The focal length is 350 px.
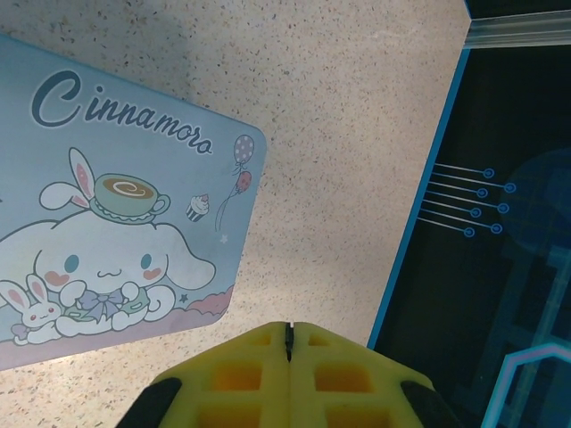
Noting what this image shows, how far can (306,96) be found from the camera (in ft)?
1.132

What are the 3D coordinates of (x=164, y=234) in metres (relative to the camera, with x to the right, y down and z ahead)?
(-0.063, 0.011, 0.181)

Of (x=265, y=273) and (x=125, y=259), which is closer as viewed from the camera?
(x=125, y=259)

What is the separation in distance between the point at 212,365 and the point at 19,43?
129 mm

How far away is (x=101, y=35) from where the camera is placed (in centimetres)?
20.2

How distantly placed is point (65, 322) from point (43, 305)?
0.014 meters

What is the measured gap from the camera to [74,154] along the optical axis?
140mm

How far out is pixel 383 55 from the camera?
0.428 m

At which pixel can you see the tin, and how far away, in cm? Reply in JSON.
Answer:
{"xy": [134, 224], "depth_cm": 16.7}

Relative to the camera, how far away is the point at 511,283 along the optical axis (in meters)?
0.573

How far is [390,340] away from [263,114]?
55.4 cm

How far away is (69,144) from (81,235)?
0.040 metres

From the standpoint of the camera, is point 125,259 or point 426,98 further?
point 426,98

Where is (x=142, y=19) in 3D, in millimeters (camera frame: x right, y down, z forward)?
(-90, -122, 216)

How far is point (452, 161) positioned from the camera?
2.156 feet

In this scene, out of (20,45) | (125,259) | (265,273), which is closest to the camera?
(20,45)

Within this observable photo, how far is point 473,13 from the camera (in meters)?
0.616

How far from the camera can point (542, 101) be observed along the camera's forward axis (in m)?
0.581
